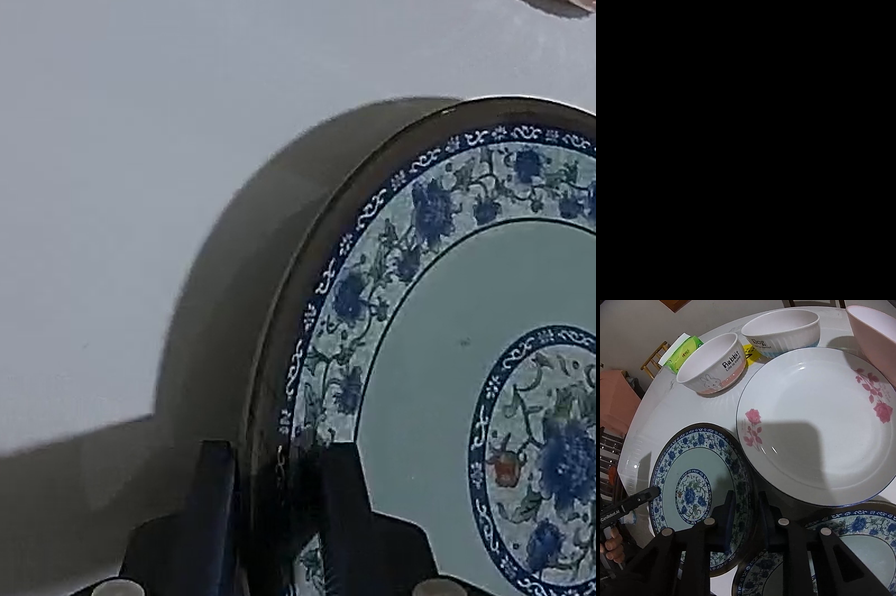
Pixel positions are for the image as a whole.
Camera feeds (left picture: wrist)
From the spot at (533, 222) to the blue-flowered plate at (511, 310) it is 1.0 inches.
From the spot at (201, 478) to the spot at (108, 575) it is 1.3 inches.
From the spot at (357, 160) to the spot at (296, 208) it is 0.9 inches.
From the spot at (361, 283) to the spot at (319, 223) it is 0.7 inches.
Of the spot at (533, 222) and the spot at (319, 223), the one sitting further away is the spot at (533, 222).
